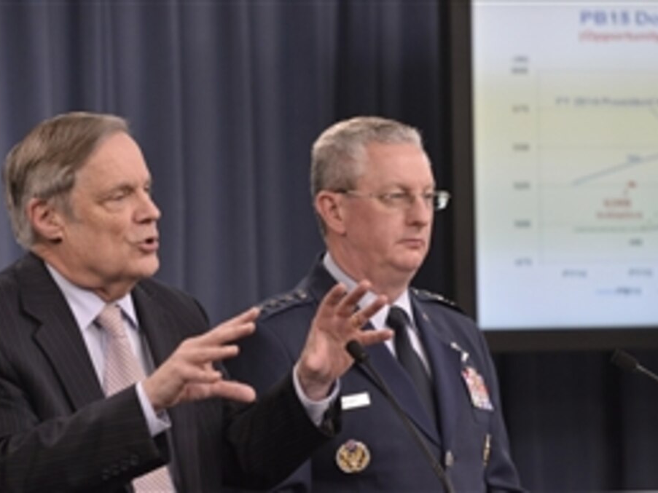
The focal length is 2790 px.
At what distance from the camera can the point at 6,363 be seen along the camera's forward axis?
4.76 metres

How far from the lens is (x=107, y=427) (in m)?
4.51

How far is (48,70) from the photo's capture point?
8.09m

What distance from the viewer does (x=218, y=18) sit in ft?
27.9

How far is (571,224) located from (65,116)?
139 inches

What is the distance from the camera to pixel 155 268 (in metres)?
5.06

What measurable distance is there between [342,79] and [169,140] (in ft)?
2.25

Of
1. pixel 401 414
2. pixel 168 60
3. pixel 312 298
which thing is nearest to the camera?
pixel 401 414

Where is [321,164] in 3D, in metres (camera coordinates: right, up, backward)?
(-0.02, 0.19, -6.39)

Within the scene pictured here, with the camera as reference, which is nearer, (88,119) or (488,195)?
(88,119)

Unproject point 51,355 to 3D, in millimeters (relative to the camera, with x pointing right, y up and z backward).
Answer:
(-483, -189, -4847)

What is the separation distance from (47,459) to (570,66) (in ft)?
13.8

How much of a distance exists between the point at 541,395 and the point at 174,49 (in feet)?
5.79

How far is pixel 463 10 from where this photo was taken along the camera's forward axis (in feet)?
26.9

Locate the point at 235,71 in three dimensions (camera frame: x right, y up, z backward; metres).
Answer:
(-0.28, 0.54, -8.51)

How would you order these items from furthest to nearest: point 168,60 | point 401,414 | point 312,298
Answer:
point 168,60 > point 312,298 > point 401,414

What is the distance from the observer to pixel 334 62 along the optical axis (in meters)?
8.72

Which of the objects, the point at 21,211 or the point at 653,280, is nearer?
the point at 21,211

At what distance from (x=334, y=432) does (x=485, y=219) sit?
333cm

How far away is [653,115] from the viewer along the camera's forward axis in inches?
336

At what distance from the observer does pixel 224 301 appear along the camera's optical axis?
8470 millimetres

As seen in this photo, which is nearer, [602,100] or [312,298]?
[312,298]

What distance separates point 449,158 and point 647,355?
1.27 m
